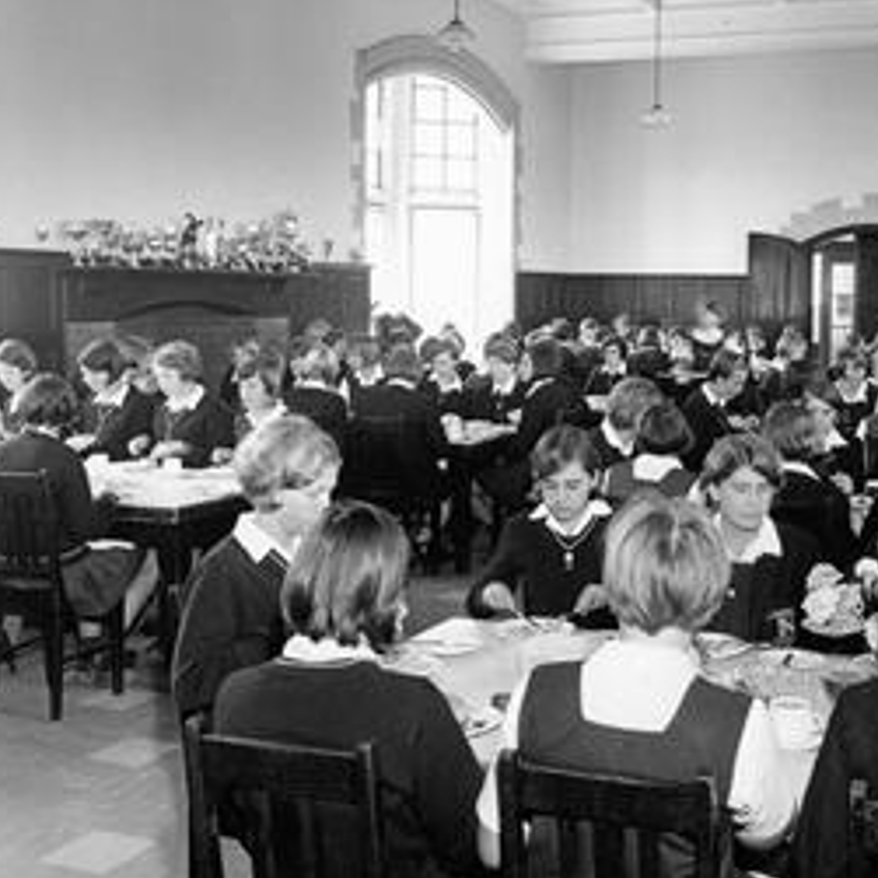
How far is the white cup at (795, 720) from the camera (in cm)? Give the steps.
Endpoints: (797, 697), (797, 751)
Real size ≈ 11.2 cm
Apparent size = 751 − 697 = 54 px
Focal length ≈ 1370 px
Depth = focal length × real size ÷ apparent size = 1370 × 11.2 ÷ 54 = 284.1 cm
